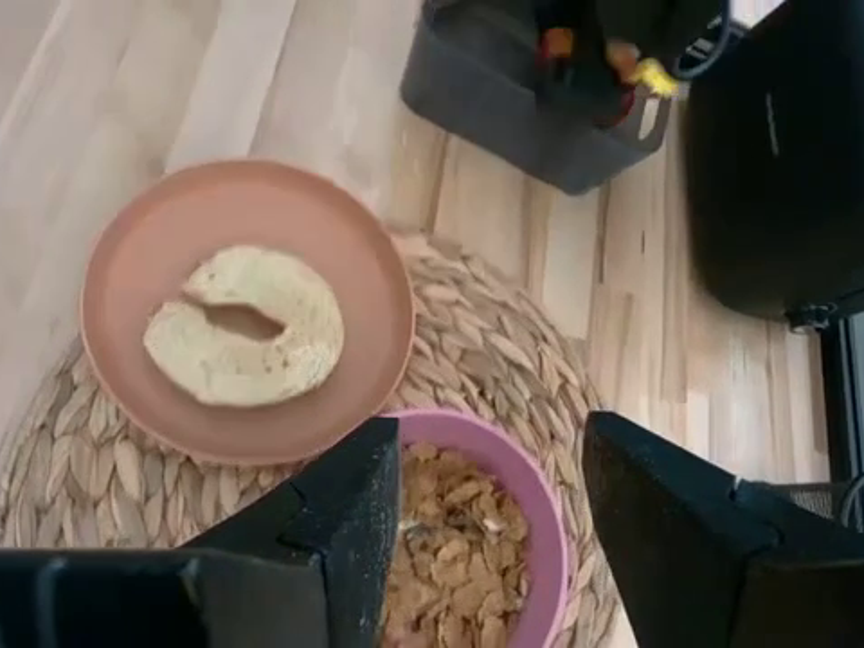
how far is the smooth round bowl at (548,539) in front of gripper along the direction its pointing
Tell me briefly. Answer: 16.3 centimeters in the pointing direction.
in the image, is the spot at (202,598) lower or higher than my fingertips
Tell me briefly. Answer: In the image, the spot at (202,598) appears lower than the fingertips.
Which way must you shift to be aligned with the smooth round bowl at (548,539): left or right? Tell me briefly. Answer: From what I can see, right.
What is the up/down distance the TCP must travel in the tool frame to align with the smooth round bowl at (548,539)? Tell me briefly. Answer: Offset is 16.4 centimeters down.
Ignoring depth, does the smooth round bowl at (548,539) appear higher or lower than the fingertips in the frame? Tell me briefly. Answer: In the frame, the smooth round bowl at (548,539) appears lower than the fingertips.
